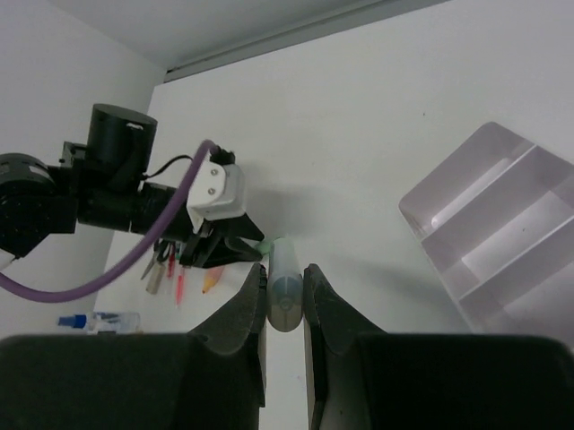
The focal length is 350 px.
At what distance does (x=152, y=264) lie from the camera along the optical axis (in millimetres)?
638

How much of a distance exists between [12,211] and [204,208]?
0.146m

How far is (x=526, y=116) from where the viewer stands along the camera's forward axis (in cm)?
29.9

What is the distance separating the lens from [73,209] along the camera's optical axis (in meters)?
0.299

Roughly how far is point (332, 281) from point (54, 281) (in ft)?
2.319

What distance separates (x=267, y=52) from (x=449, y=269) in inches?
18.34

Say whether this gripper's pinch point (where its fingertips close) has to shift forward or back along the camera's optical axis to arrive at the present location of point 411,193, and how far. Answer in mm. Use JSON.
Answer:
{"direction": "forward", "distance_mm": 130}

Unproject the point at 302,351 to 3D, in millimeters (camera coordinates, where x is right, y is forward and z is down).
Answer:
(13, 392, 150)

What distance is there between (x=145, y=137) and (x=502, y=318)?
1.098 ft

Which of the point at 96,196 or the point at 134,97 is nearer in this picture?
the point at 96,196

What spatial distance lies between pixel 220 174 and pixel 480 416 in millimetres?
287

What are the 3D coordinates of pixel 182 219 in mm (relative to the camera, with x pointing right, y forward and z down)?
(-108, 351, 2)

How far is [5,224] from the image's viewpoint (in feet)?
0.895

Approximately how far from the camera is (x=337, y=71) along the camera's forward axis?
453 millimetres

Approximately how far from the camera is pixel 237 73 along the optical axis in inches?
23.86

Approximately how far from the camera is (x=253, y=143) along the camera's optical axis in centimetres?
53.2

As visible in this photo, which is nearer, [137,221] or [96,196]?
[96,196]

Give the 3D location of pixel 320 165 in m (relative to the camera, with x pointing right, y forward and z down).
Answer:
(0.036, 0.436, -0.064)

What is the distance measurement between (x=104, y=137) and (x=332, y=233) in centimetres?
24.6

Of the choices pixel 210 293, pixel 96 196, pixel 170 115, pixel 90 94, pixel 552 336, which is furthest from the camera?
pixel 90 94

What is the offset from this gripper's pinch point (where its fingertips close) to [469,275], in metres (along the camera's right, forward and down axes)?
(0.146, 0.134, 0.024)

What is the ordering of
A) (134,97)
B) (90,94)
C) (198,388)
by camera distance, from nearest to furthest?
(198,388), (90,94), (134,97)

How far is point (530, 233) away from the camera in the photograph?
27.5 centimetres

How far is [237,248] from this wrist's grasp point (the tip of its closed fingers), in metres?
0.251

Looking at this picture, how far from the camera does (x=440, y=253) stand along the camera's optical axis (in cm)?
26.0

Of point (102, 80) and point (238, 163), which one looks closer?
point (238, 163)

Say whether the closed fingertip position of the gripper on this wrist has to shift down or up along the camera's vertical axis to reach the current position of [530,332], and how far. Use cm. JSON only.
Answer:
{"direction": "down", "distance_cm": 6.2}
